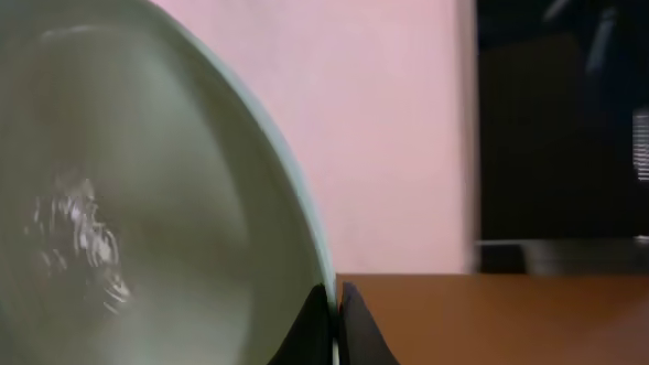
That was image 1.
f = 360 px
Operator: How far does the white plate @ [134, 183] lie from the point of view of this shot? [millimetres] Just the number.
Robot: 137
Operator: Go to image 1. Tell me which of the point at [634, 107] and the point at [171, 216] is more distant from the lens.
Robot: point at [634, 107]
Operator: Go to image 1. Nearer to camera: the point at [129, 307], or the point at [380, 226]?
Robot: point at [129, 307]
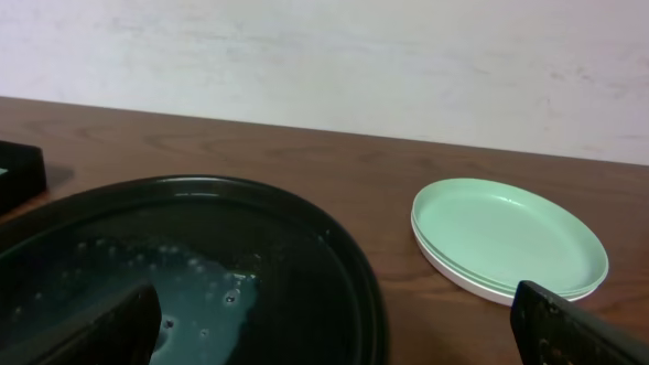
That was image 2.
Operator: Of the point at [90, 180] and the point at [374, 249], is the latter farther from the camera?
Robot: No
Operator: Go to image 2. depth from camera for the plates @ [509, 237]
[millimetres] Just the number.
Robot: 383
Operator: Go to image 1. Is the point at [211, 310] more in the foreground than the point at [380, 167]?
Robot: Yes
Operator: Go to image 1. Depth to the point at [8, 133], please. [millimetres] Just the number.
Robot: 143
